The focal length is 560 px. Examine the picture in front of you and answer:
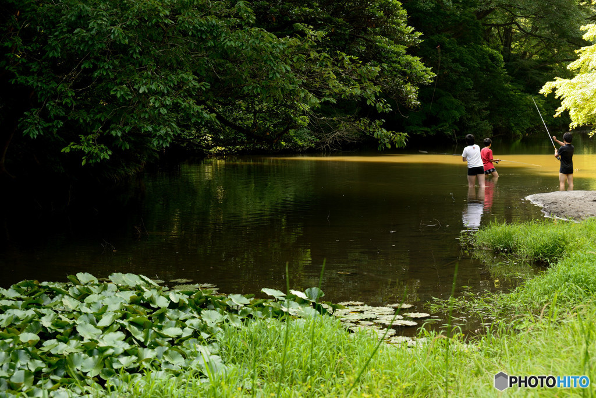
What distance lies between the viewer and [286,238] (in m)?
10.5

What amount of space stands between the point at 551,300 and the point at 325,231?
18.6 ft

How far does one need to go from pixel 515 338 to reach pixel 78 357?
322cm

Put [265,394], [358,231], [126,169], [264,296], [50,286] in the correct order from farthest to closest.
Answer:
[126,169] → [358,231] → [264,296] → [50,286] → [265,394]

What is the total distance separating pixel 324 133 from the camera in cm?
1320

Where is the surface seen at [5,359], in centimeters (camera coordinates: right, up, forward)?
(-202, -111, 387)

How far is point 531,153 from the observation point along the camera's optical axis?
34.2 meters

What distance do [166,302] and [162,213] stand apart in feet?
29.6

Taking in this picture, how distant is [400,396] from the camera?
3475 millimetres

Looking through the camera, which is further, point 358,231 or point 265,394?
point 358,231

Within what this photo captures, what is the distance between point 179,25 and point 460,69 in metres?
35.2

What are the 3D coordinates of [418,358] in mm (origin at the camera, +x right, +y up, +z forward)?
(844, -1120, 3930)

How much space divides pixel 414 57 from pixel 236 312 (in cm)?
1366

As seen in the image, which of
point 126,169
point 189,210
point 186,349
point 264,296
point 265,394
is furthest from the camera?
point 126,169

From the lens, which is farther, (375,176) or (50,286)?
(375,176)

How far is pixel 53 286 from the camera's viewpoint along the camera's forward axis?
565 cm

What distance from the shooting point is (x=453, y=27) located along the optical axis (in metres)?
43.0

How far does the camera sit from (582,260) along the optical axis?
6.61 meters

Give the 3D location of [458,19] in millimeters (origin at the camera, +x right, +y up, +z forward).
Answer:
(11809, 13154, 41062)

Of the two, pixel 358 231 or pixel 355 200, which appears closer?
pixel 358 231

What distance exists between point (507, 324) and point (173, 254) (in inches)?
222

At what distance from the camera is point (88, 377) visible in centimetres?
387

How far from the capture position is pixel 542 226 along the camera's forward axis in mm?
8992
